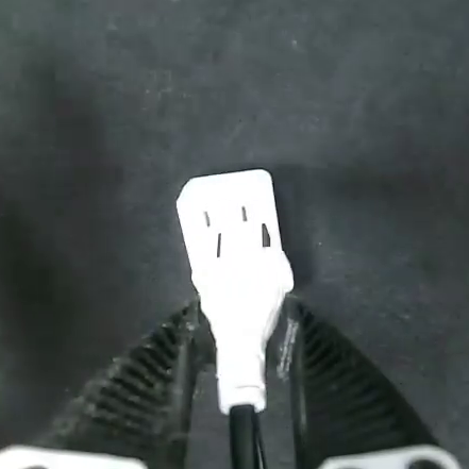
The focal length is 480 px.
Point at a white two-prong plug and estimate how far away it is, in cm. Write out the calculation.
Position in the image: (241, 274)
Edges: (201, 300), (292, 280)
Size in the image = sqrt((292 - 201)**2 + (300 - 280)**2) = 93 px
Real size ~ 2.6 cm
Depth = focal length * real size / size in the image = 480 * 2.6 / 93 = 13.4 cm
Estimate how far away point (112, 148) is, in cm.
16.4
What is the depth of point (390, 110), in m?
0.154
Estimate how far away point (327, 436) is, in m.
0.085
